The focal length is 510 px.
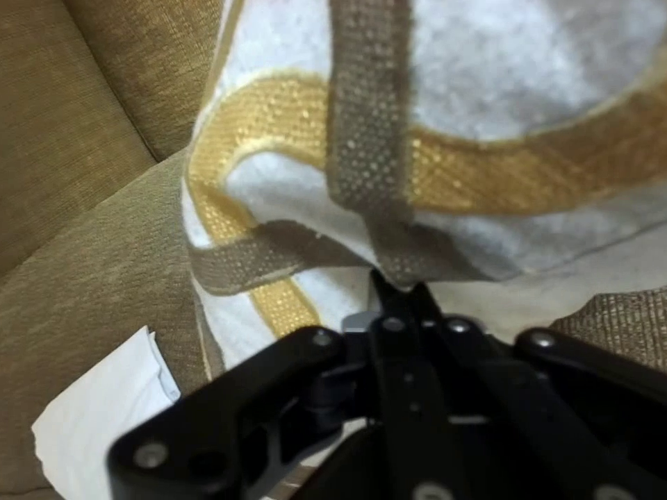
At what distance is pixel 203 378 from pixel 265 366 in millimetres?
301

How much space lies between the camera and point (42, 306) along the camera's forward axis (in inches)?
22.51

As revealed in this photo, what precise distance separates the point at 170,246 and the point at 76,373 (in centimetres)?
16.0

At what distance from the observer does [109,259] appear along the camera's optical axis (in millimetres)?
554

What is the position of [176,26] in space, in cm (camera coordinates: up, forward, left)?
(30.2, 67.7, 21.3)

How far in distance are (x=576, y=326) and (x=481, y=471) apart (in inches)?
7.77

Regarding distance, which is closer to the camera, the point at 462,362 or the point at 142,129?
the point at 462,362

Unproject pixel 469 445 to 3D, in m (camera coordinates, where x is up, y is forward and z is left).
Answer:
(-0.034, 0.091, -0.024)

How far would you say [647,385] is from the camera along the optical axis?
10.7cm

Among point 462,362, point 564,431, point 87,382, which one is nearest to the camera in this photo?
point 564,431

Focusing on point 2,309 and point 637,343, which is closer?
point 637,343

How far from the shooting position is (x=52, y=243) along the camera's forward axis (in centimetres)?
65.1

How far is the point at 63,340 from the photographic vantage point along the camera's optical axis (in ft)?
1.717

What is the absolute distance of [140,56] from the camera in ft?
2.394

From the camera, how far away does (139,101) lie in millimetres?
780

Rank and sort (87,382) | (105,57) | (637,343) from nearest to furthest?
1. (637,343)
2. (87,382)
3. (105,57)

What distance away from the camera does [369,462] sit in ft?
0.280

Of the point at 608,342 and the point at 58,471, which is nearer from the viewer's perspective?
the point at 608,342

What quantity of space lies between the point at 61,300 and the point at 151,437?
548mm

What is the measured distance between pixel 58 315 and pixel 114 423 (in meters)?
0.179

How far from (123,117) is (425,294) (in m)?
0.791

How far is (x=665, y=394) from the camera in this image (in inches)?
4.09

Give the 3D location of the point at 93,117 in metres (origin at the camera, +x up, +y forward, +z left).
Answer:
(0.206, 0.769, 0.372)
